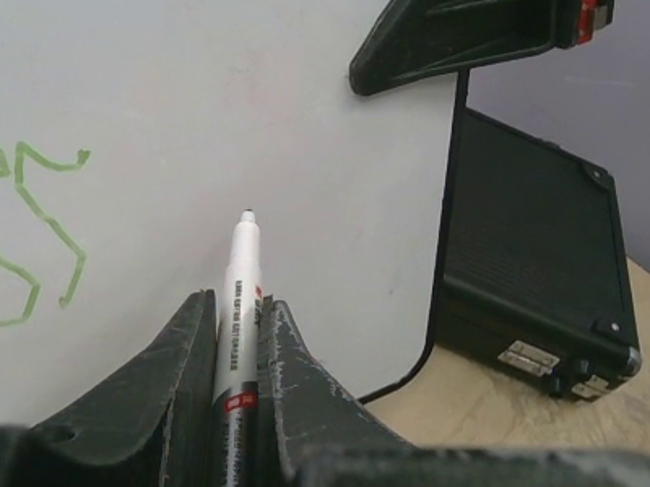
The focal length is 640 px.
Let me know the depth of the spot at (273, 17). roughly 22 cm
Let me know the depth of the spot at (174, 205). roughly 23 cm
Let me know the depth of the spot at (304, 254). roughly 28 cm
Let me know the depth of the spot at (493, 341). roughly 43 cm
Let me know the depth of the spot at (205, 343). roughly 11 cm
Let me know the depth of the spot at (398, 195). roughly 30 cm
Find the distance between the spot at (530, 7) and the camera. roughly 25 cm
